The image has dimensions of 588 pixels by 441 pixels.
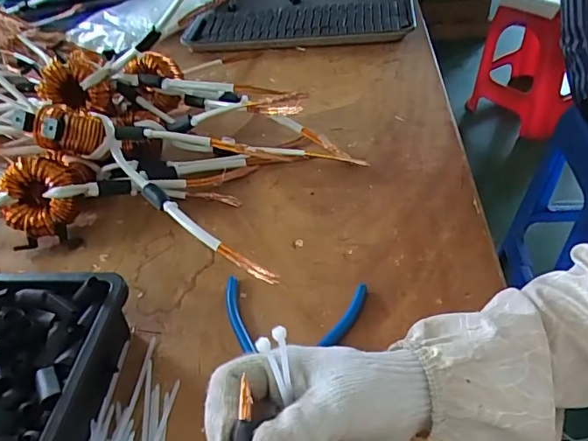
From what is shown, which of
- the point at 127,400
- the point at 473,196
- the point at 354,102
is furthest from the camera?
the point at 354,102

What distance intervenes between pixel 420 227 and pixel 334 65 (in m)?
0.368

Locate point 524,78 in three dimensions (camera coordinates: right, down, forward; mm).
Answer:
(995, -613, 2083)

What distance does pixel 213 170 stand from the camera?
1.898ft

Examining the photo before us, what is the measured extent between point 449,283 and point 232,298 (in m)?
0.201

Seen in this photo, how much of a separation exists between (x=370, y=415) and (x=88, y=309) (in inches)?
9.53

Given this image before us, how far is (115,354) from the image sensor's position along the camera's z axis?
0.413 metres

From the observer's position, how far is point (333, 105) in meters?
0.680

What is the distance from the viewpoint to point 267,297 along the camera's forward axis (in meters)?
0.453

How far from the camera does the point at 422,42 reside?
31.36 inches

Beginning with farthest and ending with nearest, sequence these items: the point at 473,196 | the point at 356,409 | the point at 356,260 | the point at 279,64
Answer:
the point at 279,64 → the point at 473,196 → the point at 356,260 → the point at 356,409

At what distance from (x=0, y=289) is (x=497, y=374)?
1.284 feet

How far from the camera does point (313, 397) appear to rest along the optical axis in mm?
264

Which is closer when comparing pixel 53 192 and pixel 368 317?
pixel 368 317

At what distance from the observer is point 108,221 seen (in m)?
0.559

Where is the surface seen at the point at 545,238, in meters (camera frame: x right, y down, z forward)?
(0.709, 0.050, 1.358)

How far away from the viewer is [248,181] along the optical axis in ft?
1.908

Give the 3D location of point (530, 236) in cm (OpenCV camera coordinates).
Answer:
(66.0, 4.5, 134.7)

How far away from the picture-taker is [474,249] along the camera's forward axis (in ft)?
1.564

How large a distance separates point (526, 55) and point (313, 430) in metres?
2.203

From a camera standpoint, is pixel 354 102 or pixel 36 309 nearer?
pixel 36 309

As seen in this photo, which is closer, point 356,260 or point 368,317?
point 368,317
